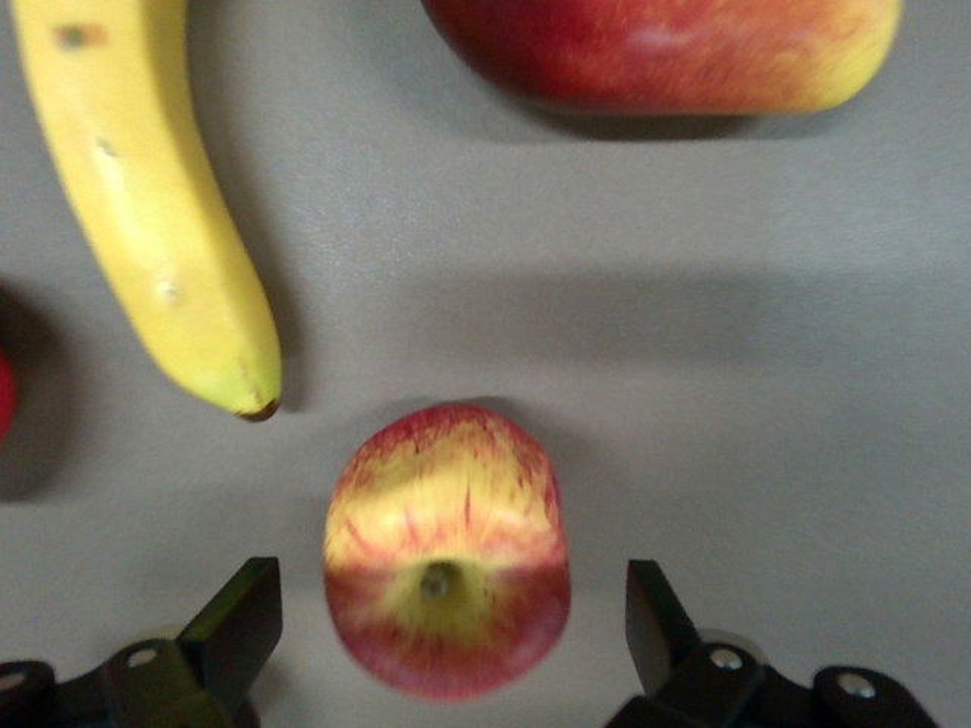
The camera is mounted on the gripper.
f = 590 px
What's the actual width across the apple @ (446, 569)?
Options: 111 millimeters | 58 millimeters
58 millimeters
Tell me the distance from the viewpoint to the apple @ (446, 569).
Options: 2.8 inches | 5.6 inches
5.6 inches
